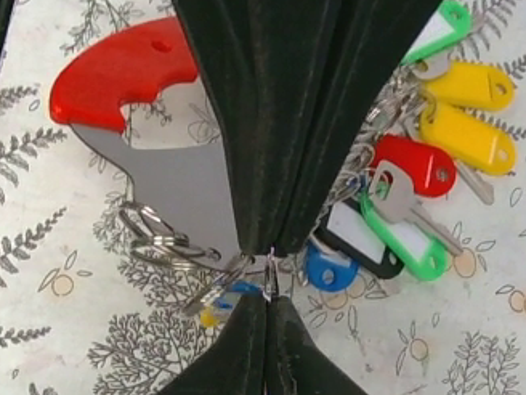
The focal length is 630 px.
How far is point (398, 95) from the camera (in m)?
0.27
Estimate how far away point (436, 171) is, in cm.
26.3
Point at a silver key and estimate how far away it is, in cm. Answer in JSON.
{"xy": [390, 190], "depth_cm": 25.2}
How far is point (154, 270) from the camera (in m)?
0.23
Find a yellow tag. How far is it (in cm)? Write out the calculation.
Position in the image: (480, 145)
Opposite edges: (421, 116), (513, 162)
Span in the image = √((513 - 421)² + (162 - 116)²) = 103 px
Actual span ≈ 4.6 cm
Depth = focal length · actual span / span in the image = 630 · 4.6 / 103 = 28.1 cm
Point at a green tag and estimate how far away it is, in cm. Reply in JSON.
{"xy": [448, 26], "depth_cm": 27.6}
